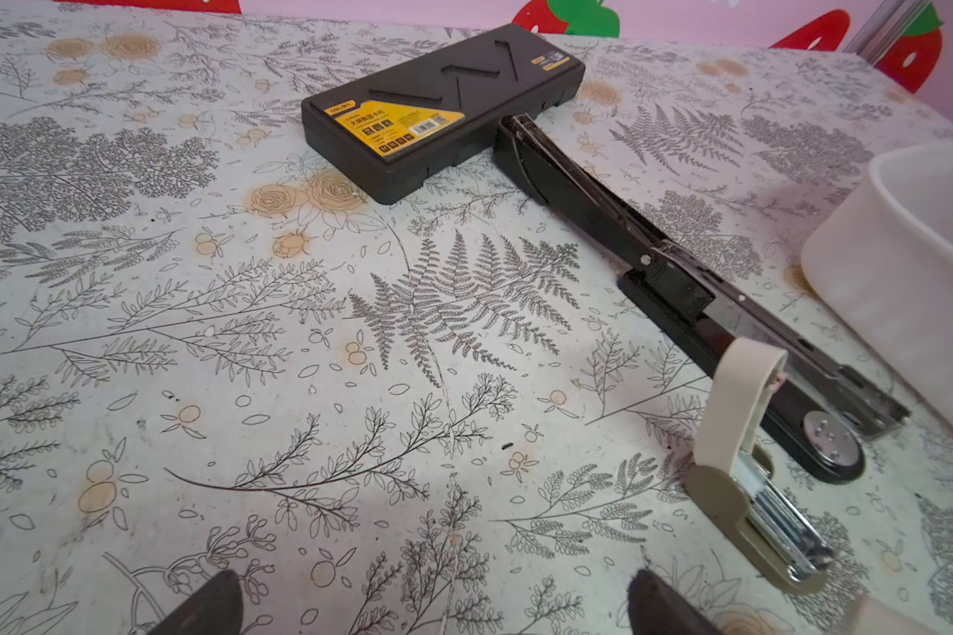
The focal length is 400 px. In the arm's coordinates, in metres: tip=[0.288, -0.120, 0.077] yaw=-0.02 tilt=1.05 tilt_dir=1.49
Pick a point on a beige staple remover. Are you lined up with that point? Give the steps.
Beige staple remover: at (732, 491)
Spot straight below the gripper: (414, 614)
Gap right in the picture ≈ 0.137 m
Gap up in the picture ≈ 0.041 m
Picture right, in the arm's axes = (cos(yaw), sin(yaw)) = (cos(-0.02), sin(-0.02)) = (1.000, -0.020)
Picture up, in the arm's axes = (-sin(yaw), cos(yaw)) = (0.020, 1.000)
Move = gap right × picture right + gap up × picture up = 0.137 × (1.000, -0.020) + 0.041 × (0.020, 1.000) = (0.138, 0.038) m
Goal = tip + move = (0.288, -0.120) + (0.138, 0.038) = (0.426, -0.082) m
Distance to move = √(0.138² + 0.038²) = 0.143 m
Lined up (within 0.02 m)? 0.143 ≥ 0.02, so no
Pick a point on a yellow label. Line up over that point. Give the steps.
Yellow label: at (389, 127)
Spot straight below the gripper: (414, 614)
Gap right in the picture ≈ -0.025 m
Gap up in the picture ≈ 0.259 m
Picture right, in the arm's axes = (cos(yaw), sin(yaw)) = (cos(-0.02), sin(-0.02)) = (1.000, -0.020)
Picture up, in the arm's axes = (-sin(yaw), cos(yaw)) = (0.020, 1.000)
Move = gap right × picture right + gap up × picture up = -0.025 × (1.000, -0.020) + 0.259 × (0.020, 1.000) = (-0.020, 0.260) m
Goal = tip + move = (0.288, -0.120) + (-0.020, 0.260) = (0.268, 0.140) m
Distance to move = √((-0.020)² + 0.260²) = 0.261 m
Lined up already (within 0.02 m)? 0.261 ≥ 0.02, so no
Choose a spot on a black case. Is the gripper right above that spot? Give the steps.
Black case: at (483, 78)
Spot straight below the gripper: (414, 614)
Gap right in the picture ≈ 0.045 m
Gap up in the picture ≈ 0.341 m
Picture right, in the arm's axes = (cos(yaw), sin(yaw)) = (cos(-0.02), sin(-0.02)) = (1.000, -0.020)
Picture up, in the arm's axes = (-sin(yaw), cos(yaw)) = (0.020, 1.000)
Move = gap right × picture right + gap up × picture up = 0.045 × (1.000, -0.020) + 0.341 × (0.020, 1.000) = (0.052, 0.340) m
Goal = tip + move = (0.288, -0.120) + (0.052, 0.340) = (0.340, 0.220) m
Distance to move = √(0.052² + 0.340²) = 0.344 m
Lined up (within 0.02 m)? 0.344 ≥ 0.02, so no
